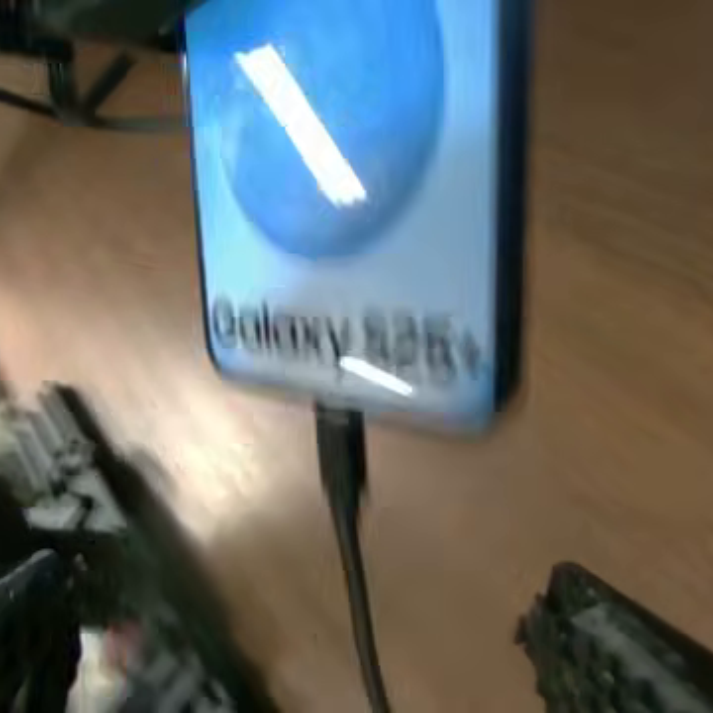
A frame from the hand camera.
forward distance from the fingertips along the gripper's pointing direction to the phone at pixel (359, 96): 0.046 metres
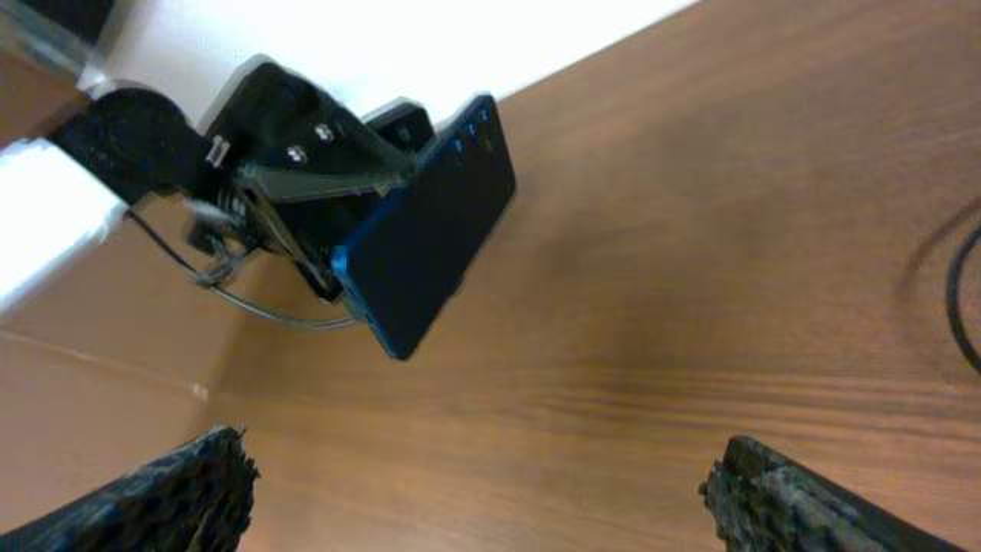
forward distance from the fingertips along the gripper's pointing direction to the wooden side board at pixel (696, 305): 0.242 metres
